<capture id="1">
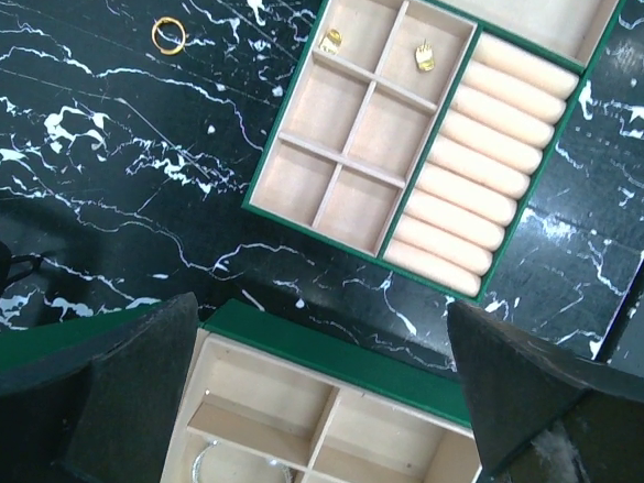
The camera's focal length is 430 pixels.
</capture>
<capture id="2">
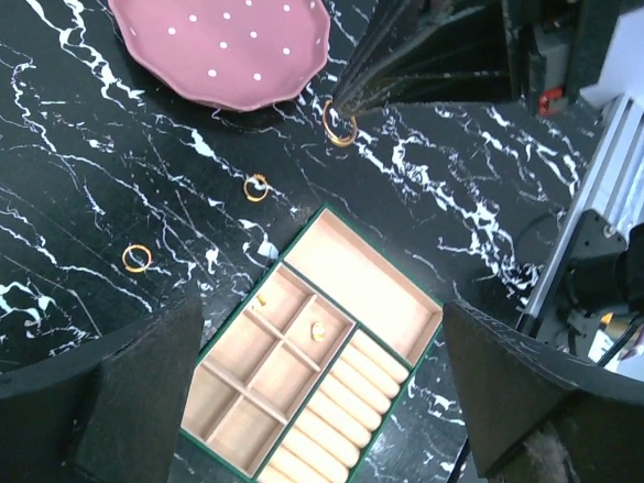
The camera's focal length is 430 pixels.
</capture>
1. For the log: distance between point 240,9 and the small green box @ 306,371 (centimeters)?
34.3
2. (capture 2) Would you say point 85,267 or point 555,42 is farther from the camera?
point 85,267
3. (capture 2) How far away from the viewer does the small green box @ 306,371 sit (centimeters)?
35.5
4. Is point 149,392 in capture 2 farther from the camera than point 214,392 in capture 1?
no
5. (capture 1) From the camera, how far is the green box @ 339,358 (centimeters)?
25.0
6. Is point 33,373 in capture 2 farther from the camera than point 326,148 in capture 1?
no
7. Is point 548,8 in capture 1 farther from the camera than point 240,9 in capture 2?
no
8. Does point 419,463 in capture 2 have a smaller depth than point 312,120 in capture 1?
no
